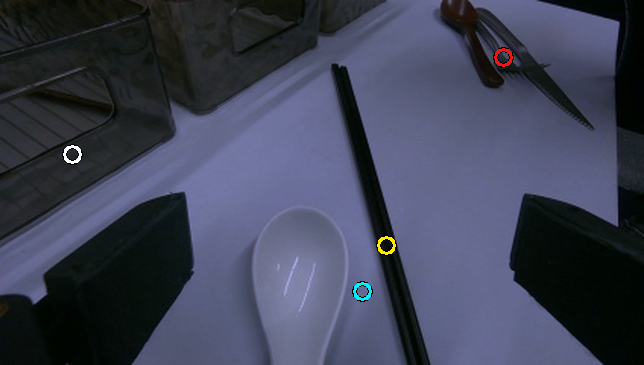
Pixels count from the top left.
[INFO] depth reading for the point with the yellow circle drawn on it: 7 inches.
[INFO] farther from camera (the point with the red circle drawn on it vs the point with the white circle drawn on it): The point with the red circle drawn on it.
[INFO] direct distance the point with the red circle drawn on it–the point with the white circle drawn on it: 14 inches.
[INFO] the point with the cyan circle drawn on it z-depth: 6 inches.
